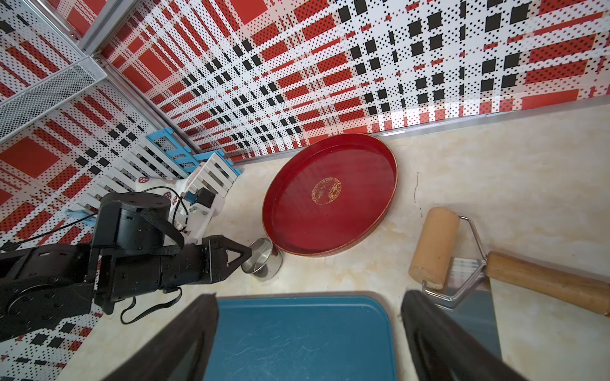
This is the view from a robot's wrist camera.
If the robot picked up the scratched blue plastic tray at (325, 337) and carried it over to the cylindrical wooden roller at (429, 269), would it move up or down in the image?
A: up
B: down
A

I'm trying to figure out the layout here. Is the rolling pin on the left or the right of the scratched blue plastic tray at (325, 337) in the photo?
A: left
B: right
B

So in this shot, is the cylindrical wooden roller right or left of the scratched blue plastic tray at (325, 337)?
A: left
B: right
B

